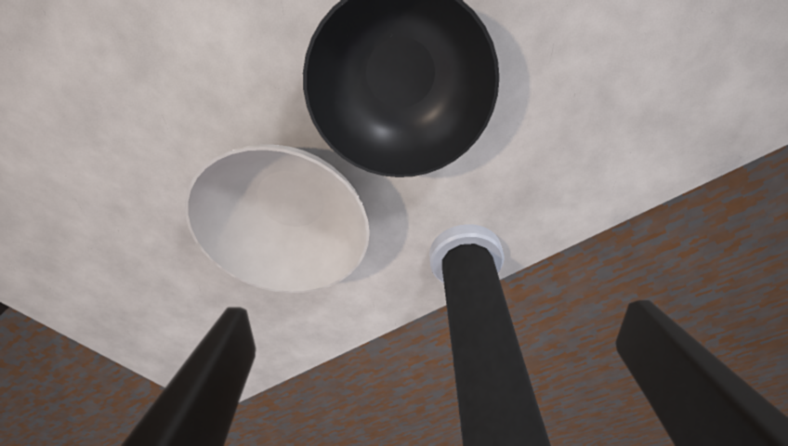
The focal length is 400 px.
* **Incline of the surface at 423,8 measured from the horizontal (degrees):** 46
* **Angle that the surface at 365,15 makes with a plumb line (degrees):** 44
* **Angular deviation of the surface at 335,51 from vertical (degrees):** 43
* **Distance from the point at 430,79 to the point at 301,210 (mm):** 206
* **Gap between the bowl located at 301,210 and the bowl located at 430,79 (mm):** 14
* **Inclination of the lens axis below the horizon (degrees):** 53
